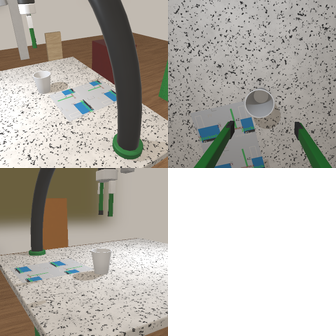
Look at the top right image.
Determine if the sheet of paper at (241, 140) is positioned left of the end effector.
yes
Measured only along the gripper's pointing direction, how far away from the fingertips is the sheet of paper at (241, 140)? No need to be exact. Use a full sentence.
The sheet of paper at (241, 140) lies ahead of the gripper tips, along the gripper axis, by 23 cm.
